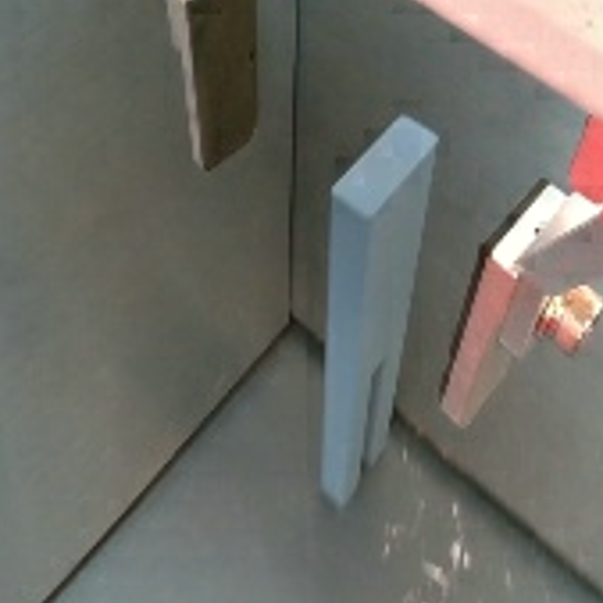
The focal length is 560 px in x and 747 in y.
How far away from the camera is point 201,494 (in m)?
0.288

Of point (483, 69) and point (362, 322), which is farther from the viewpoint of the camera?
point (483, 69)

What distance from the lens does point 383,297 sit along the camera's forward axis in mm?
208

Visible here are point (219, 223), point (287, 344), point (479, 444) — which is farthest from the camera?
point (287, 344)

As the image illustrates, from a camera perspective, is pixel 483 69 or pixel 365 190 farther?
pixel 483 69

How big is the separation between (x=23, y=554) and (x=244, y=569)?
0.337 feet

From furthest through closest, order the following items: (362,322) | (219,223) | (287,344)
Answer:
(287,344) → (219,223) → (362,322)

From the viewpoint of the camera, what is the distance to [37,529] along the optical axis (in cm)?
25.3

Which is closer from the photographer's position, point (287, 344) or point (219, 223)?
point (219, 223)

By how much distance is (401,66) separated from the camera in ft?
1.028

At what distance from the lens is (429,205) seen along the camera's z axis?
0.300 m

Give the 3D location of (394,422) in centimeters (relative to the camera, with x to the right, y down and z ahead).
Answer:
(5.2, 5.1, 31.0)

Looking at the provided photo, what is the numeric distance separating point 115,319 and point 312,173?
0.130 meters

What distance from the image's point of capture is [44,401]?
0.257 metres

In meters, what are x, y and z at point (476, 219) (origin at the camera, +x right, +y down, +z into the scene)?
(0.089, -0.031, 0.288)

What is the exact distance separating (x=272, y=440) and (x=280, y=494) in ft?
0.081

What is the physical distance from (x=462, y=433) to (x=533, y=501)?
0.136 feet

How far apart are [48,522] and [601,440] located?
260 mm

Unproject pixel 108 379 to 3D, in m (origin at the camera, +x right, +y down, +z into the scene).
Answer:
(-0.096, 0.029, 0.275)

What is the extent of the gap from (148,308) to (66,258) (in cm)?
4.3

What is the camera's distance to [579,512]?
0.257 m

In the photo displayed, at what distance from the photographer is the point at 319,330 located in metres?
0.329

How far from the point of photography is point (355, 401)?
0.231 m
